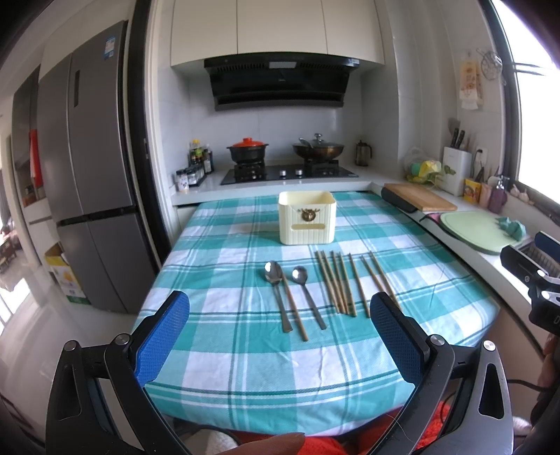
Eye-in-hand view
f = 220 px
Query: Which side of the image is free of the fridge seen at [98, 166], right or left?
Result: Right.
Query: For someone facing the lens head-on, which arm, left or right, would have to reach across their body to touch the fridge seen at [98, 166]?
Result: Left.
